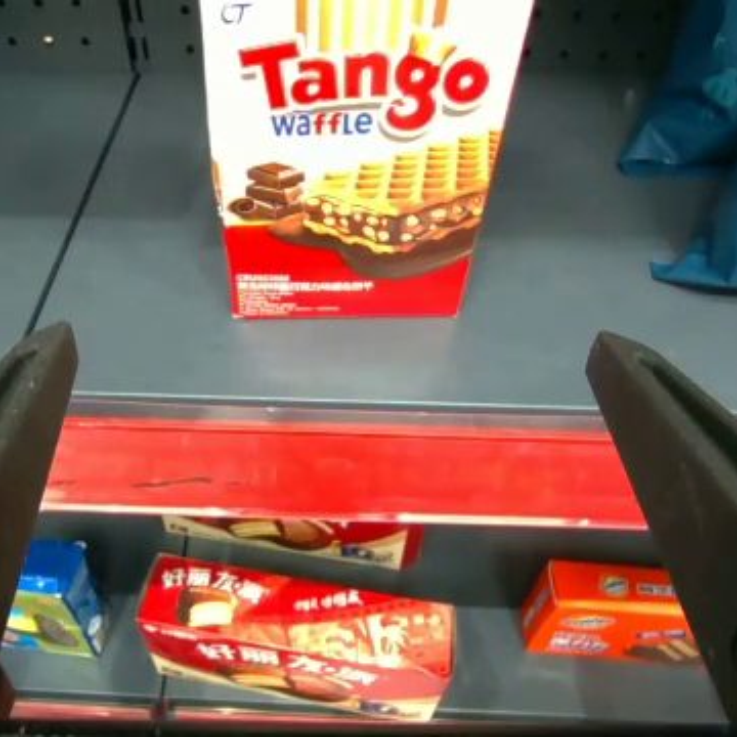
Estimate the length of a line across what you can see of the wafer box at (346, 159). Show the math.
Actual span ~ 9.8 cm
Edges: (211, 159), (496, 159)
Apparent span = 496 - 211 = 285 px
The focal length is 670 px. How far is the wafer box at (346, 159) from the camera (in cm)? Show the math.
Depth = focal length * actual span / apparent span = 670 * 9.8 / 285 = 23.0 cm
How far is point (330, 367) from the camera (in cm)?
26.5
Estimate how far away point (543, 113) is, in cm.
40.2
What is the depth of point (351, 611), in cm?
49.8
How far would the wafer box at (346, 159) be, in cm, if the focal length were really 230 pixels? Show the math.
Depth = focal length * actual span / apparent span = 230 * 9.8 / 285 = 7.9 cm
